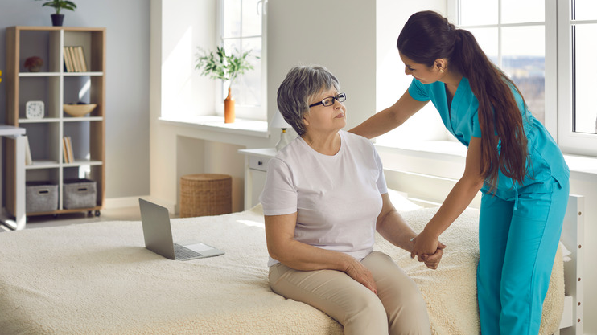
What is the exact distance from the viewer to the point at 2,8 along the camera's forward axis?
5110mm

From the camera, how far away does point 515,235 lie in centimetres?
188

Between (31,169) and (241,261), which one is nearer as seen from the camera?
(241,261)

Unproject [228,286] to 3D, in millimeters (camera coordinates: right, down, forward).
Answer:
(-210, 355, 1933)

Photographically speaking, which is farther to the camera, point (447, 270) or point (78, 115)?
point (78, 115)

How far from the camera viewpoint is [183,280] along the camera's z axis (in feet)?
6.50

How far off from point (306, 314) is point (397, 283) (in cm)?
27

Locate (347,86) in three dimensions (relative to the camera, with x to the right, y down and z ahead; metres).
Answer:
(0.27, -0.45, 3.61)

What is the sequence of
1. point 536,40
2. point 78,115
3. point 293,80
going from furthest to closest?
point 78,115 → point 536,40 → point 293,80

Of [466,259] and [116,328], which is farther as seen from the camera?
[466,259]

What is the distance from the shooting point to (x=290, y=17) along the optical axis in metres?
4.01

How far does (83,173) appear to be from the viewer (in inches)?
219

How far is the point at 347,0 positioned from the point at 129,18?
275 centimetres

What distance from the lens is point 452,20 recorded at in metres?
3.52

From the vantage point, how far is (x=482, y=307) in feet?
6.65

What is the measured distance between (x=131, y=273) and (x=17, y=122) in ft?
11.2

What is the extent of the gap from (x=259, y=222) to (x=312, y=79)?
1095 mm

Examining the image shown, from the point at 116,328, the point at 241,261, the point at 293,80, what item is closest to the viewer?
the point at 116,328

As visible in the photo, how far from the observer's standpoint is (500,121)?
1776mm

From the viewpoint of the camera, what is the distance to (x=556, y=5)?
294 centimetres

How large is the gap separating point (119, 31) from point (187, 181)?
1.65m

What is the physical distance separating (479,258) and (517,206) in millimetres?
321

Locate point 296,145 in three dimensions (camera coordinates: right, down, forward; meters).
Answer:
(-0.01, -0.06, 1.89)
